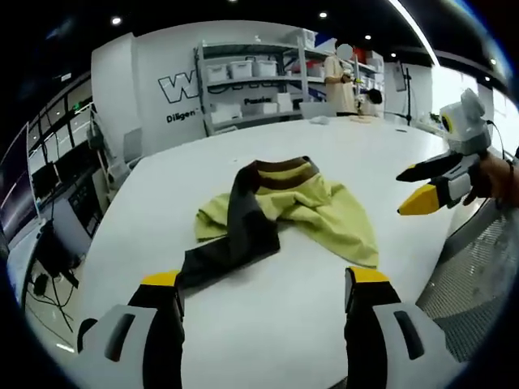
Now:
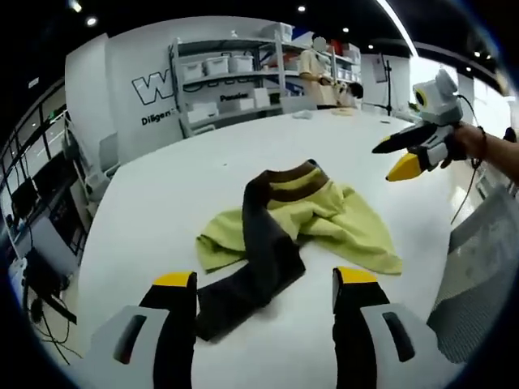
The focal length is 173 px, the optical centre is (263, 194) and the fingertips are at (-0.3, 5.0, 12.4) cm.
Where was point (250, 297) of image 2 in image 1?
[225, 261]
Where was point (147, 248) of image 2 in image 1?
[155, 223]
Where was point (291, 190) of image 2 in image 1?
[279, 180]
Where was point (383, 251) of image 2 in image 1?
[358, 241]
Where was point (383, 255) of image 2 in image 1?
[358, 245]
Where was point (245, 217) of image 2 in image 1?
[232, 198]
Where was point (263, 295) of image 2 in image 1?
[232, 259]
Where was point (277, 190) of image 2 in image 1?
[265, 178]
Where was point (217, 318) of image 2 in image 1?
[195, 275]
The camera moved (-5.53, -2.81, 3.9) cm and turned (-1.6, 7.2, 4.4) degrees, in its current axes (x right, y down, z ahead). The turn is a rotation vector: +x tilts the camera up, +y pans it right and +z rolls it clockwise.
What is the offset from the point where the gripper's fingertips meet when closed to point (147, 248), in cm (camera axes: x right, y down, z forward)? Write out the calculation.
Same point in image 1: (155, 223)
Lens distortion: too large to triangulate
Depth by eye ≈ 25.4 cm
Right of the camera ≈ -21.4 cm
Down from the camera ≈ 9.9 cm
Offset = (right, down, depth) − fingertips = (-21.4, 9.9, 25.4) − (-0.3, 5.0, 12.4) = (-21.1, 4.9, 13.0) cm
Is that point where the fingertips would close? no
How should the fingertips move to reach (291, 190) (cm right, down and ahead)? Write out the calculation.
Same point in image 1: (279, 180)
Lens distortion: small
With the camera's turn undone = (279, 180) rotated by (1.6, -7.2, -4.4) degrees = (256, 175)
Shift in x = 256 − 291 = -35 px
Pixels from centre = 256 − 263 = -7 px
Depth = (focal length × move right − pixels from centre × move ahead) ÷ shift = (173 × (-5.53) − (-7) × 3.9) ÷ (-35) = (-956.69 − (-27.3)) ÷ (-35) = -929.39 ÷ (-35) = 26.6 cm
Right of the camera = (x − centre x) × depth ÷ focal length = (291 − 263) × 26.6 ÷ 173 = 4.3 cm
Down from the camera = (y − centre y) × depth ÷ focal length = (190 − 194) × 26.6 ÷ 173 = -0.6 cm
Offset = (right, down, depth) − fingertips = (4.3, -0.6, 26.6) − (-0.3, 5.0, 12.4) = (4.6, -5.6, 14.2) cm
Is that point where the fingertips would close? no
